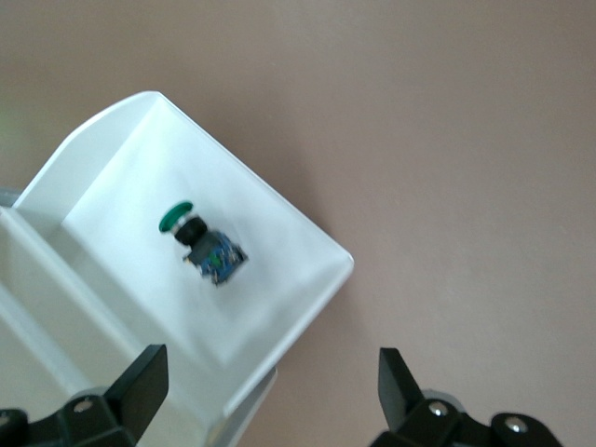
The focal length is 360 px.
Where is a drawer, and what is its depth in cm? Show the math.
Location: (312, 264)
Endpoints: (61, 404), (230, 153)
Size in the image = √((230 − 61)² + (404 − 153)²) = 303 px
Real size ≈ 24.9 cm
Depth = focal length × real size ÷ size in the image = 360 × 24.9 ÷ 303 = 29.6 cm
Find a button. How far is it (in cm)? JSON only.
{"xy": [190, 228], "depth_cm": 32.0}
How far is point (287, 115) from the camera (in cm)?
41.7
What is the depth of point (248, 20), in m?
0.43
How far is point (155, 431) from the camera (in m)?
0.28
